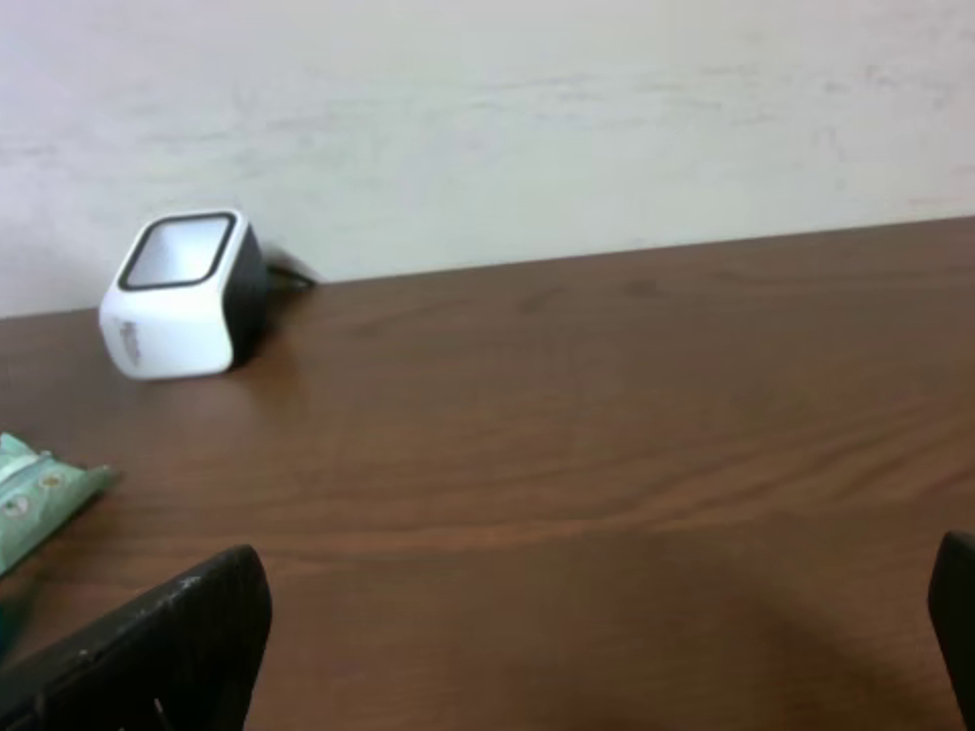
Only counting the approach direction, the small packet near (15, 494) is forward of the fingertip plane by twenty centimetres.
Relative to the gripper, the small packet near (15, 494) is on the left.
